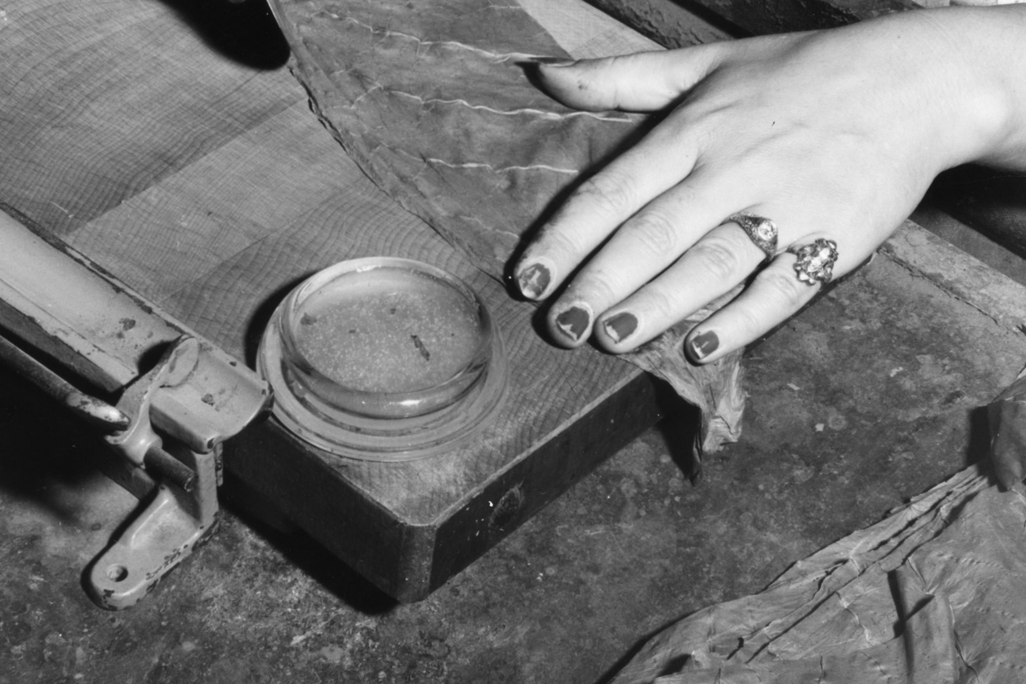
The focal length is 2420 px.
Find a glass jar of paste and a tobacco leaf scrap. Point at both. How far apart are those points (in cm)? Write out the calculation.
Glass jar of paste: pixel (382, 357), depth ≈ 76.9 cm
Tobacco leaf scrap: pixel (447, 88), depth ≈ 88.3 cm
Offset across the image ≈ 9.0 cm
Depth offset = 88.3 − 76.9 = 11.4 cm
Distance = √(offset across the image² + depth offset²) = √(9.0² + 11.4²) = 14.5 cm
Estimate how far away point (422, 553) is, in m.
0.736
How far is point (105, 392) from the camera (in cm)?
71.5
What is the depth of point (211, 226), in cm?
83.1
